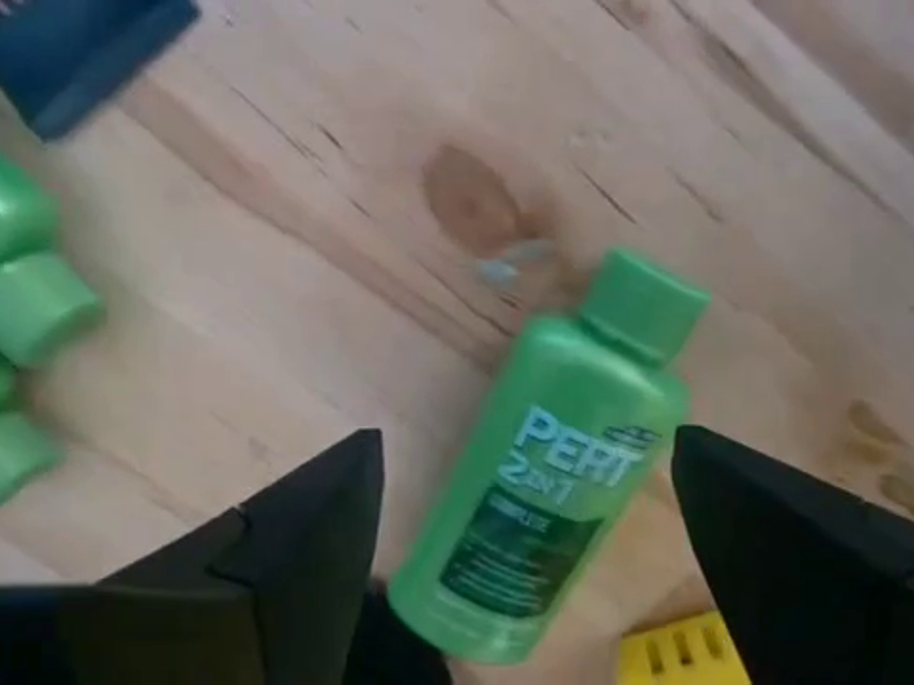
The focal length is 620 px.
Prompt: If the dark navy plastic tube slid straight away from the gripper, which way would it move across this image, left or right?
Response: Left.

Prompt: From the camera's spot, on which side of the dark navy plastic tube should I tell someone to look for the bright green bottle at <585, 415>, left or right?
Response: Right.

